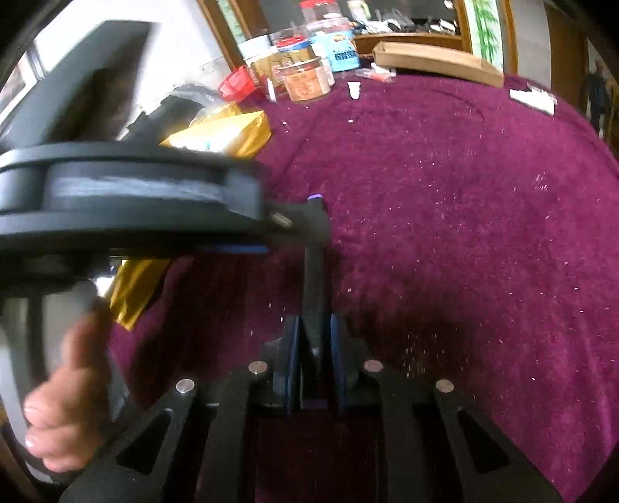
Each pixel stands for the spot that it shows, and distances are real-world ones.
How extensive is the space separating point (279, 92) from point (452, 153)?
1.278 ft

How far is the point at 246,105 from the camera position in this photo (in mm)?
473

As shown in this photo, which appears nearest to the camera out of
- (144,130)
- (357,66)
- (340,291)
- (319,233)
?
(319,233)

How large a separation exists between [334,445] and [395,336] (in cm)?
6.5

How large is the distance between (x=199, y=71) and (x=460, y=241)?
1.934 m

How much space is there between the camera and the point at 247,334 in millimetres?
141

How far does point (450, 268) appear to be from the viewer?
127 mm

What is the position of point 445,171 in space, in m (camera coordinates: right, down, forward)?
(0.119, -0.079, 0.175)

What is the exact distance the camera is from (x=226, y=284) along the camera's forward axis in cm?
16.7

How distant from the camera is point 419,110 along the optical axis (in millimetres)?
255

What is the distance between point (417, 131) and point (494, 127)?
12.0 cm

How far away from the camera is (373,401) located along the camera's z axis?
65mm

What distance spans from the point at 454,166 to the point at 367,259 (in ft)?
0.427

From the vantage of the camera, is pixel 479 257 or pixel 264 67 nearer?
pixel 479 257

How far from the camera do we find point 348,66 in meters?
0.403

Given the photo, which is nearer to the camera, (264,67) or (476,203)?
(476,203)

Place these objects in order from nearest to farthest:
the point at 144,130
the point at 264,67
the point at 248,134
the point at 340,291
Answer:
the point at 340,291, the point at 248,134, the point at 264,67, the point at 144,130

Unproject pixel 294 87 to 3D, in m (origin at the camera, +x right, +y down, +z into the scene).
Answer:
(-0.029, -0.311, 0.343)

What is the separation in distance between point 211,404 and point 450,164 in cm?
24.0

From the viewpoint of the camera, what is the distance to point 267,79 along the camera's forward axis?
379 mm

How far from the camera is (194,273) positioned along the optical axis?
183mm

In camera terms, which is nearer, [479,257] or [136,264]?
[479,257]

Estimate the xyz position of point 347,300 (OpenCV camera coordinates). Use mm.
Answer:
(21, 23, 136)
